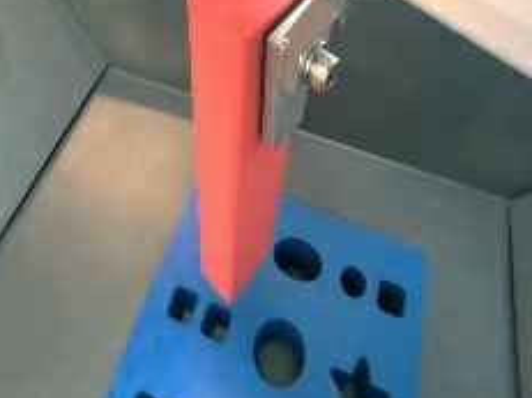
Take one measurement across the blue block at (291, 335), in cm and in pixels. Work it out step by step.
Actual size ≈ 23.8 cm
Opposite edges: (134, 328), (419, 342)
Apparent size = sqrt((419 - 134)^2 + (342 - 328)^2) = 285 px
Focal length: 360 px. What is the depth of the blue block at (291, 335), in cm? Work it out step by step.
Distance = focal length * actual size / apparent size = 360 * 23.8 / 285 = 30.1 cm
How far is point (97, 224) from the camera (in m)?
0.415
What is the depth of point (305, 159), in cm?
44.1
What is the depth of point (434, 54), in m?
0.361
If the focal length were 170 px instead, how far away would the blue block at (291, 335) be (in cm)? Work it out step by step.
Distance = focal length * actual size / apparent size = 170 * 23.8 / 285 = 14.2 cm
